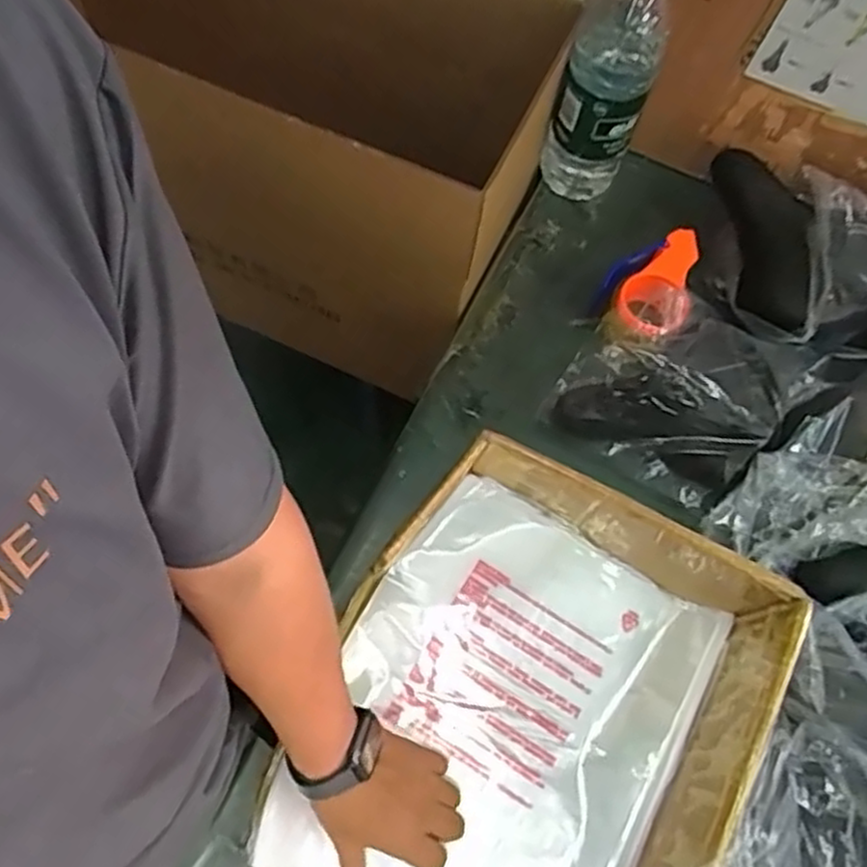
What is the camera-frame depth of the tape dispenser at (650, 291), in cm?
88.2
